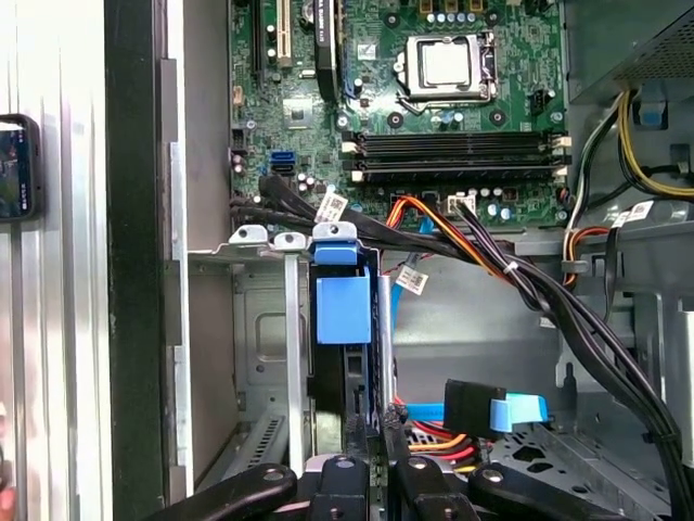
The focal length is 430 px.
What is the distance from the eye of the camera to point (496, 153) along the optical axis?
0.305 meters

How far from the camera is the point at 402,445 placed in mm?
128

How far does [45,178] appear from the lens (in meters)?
0.330

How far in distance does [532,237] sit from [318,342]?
0.219m

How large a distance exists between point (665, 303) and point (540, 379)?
0.127 metres

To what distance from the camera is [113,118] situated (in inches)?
6.05

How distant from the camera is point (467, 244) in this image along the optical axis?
25.8 cm

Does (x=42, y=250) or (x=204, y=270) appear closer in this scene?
(x=204, y=270)

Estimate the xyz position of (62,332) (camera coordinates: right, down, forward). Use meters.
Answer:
(-0.221, 0.052, 0.329)

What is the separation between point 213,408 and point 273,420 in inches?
2.45

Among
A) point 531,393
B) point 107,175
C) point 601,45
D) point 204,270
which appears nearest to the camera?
point 107,175

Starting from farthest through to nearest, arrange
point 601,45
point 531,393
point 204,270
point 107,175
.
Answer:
point 531,393
point 601,45
point 204,270
point 107,175

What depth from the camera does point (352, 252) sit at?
0.167m

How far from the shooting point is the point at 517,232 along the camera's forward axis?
0.320 metres

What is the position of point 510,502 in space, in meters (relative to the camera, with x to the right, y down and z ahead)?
(0.037, 0.054, 0.096)

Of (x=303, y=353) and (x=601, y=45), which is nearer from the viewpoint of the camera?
(x=303, y=353)

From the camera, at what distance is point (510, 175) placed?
0.974 feet

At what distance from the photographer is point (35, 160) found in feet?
1.057

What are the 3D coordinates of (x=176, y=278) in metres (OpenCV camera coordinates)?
(-0.064, 0.005, 0.160)

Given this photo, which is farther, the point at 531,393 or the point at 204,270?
the point at 531,393

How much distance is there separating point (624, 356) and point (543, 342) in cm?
11.5

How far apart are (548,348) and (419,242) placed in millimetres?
157

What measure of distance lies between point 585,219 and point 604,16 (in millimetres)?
136
